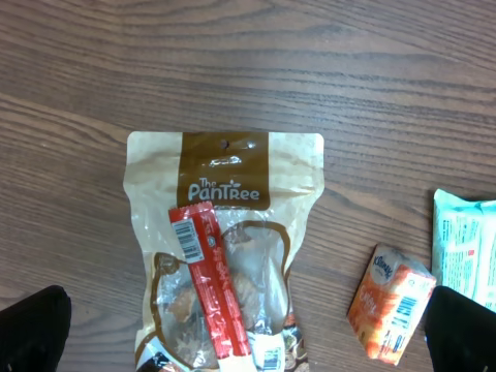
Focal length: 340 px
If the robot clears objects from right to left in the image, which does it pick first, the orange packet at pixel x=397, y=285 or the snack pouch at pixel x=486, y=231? the snack pouch
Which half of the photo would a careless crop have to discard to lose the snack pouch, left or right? right
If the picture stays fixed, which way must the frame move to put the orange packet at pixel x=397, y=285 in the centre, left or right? right
